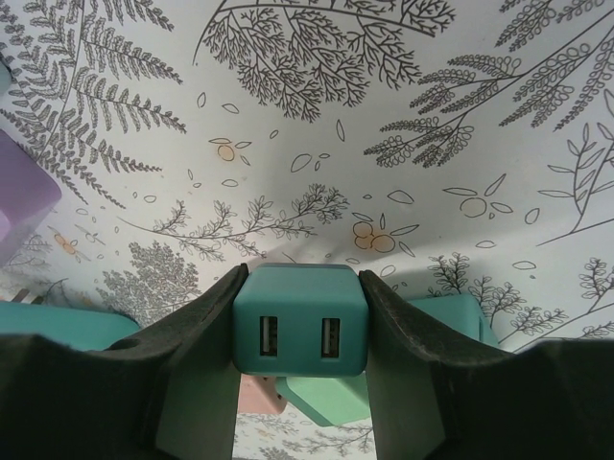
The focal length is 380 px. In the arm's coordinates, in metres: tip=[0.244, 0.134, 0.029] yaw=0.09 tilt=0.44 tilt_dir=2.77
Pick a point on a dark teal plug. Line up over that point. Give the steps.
Dark teal plug: pixel (299, 313)
Spot straight below the gripper: (321, 248)
Offset right in the picture: about 0.013 m, ignoring height (the point only appears left of the landing spot because of the viewpoint)
Offset up in the picture: about 0.021 m, ignoring height (the point only appears below the landing spot because of the viewpoint)
Picture right, in the arm's axes = (cos(yaw), sin(yaw)) = (cos(0.09), sin(0.09)) = (0.996, 0.090)
Picture up, in the arm's axes = (-sin(yaw), cos(yaw)) = (-0.090, 0.996)
Move = offset right * picture right + offset up * picture up = 0.013 * (0.996, 0.090) + 0.021 * (-0.090, 0.996) = (0.011, 0.022) m
Goal = tip + move = (0.244, 0.134) + (0.011, 0.022) = (0.255, 0.156) m
Distance to move = sqrt(0.011^2 + 0.022^2) = 0.025 m
Lined up to begin with (within 0.02 m)? 0.025 >= 0.02, so no
